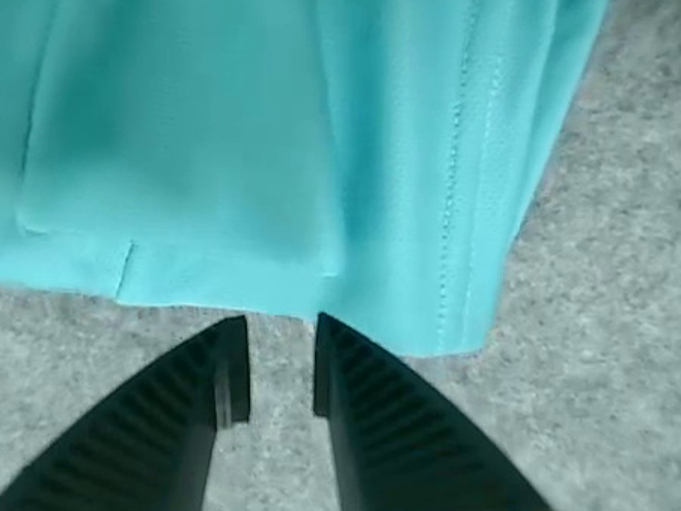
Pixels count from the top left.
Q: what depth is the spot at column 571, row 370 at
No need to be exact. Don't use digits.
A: twenty centimetres
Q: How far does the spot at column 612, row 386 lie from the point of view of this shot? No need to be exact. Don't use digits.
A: twenty centimetres
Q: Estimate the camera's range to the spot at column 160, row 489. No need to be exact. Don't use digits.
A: nine centimetres
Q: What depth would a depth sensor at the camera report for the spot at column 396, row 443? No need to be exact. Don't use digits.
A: ten centimetres
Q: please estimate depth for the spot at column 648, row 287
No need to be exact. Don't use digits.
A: nineteen centimetres
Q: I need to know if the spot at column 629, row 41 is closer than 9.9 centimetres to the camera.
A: no
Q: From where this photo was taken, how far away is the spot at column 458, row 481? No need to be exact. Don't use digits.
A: nine centimetres
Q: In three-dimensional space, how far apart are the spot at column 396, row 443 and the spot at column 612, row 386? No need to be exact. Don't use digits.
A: thirteen centimetres
